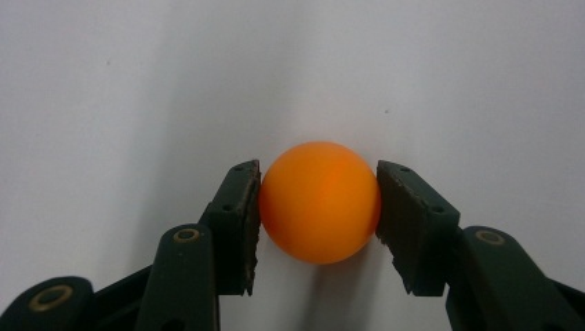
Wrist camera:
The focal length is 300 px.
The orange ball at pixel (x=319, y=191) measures 3.4 centimetres across.
